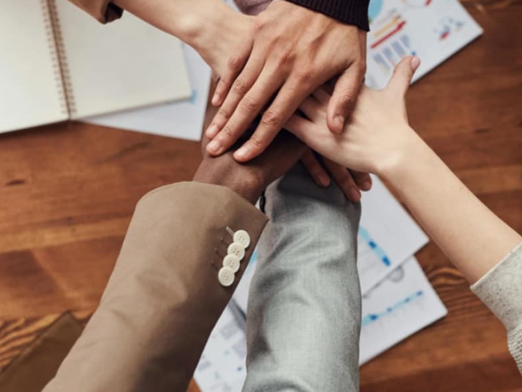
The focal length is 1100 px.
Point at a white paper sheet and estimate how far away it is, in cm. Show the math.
Location: (373, 241)
Edge pixels: (232, 297), (415, 222)
Size in pixels = √((415 - 232)² + (297 - 222)²) = 198 px
Actual size ≈ 22.0 cm
Distance from the camera = focal length × actual size / size in pixels = 1100 × 22.0 / 198 = 122.2 cm
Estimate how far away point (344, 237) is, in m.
1.087
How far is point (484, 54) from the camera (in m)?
1.263
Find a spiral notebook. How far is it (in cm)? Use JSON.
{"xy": [36, 55], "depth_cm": 123.7}
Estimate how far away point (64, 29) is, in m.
1.250
